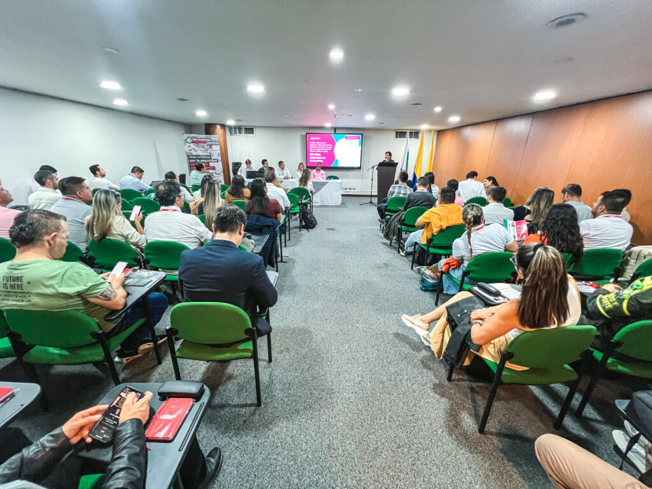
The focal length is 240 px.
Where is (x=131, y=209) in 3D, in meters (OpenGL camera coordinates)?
(-3.54, 0.64, -4.42)

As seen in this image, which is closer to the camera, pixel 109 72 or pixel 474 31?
pixel 474 31

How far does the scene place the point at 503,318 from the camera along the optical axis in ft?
4.37

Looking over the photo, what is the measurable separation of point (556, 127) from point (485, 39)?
13.8ft

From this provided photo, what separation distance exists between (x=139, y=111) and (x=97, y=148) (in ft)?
4.72

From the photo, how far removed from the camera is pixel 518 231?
271 centimetres

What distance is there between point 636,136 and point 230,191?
5.97 m

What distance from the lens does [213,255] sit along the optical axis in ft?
4.80

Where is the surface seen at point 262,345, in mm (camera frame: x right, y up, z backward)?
(-585, -932, -2248)

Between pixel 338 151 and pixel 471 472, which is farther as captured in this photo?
pixel 338 151

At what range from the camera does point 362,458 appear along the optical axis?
4.63 feet

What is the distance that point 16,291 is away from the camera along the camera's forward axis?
128 centimetres

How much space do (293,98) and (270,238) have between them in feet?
9.97

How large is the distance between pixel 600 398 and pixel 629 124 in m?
4.17

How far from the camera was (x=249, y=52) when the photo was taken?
252 cm

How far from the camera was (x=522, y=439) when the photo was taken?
1.53 meters

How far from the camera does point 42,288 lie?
1272mm

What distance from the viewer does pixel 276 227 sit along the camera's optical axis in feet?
10.8

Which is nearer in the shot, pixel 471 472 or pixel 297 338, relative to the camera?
pixel 471 472

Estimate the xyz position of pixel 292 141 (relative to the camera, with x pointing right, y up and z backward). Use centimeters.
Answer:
(-135, 415, -982)

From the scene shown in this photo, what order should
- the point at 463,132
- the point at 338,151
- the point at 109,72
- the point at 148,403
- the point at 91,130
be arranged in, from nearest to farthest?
the point at 148,403 < the point at 109,72 < the point at 91,130 < the point at 463,132 < the point at 338,151

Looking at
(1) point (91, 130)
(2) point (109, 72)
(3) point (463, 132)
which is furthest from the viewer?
(3) point (463, 132)

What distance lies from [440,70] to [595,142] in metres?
3.31
